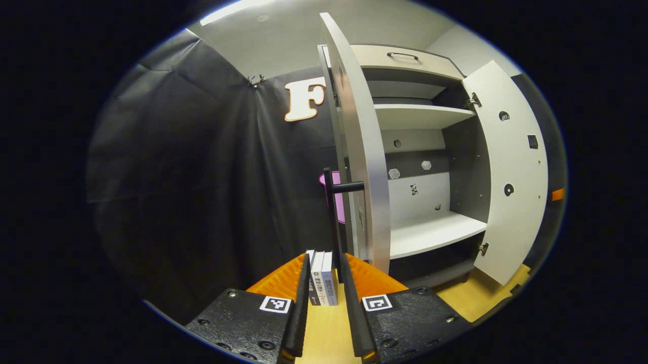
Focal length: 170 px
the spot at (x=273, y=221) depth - 32.9 in
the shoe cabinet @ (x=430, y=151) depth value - 23.0 in
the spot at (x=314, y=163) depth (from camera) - 31.1 in
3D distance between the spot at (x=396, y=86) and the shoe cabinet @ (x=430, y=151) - 13.8 in
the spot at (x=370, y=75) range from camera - 14.8 in
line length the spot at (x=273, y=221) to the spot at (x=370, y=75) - 34.8 in
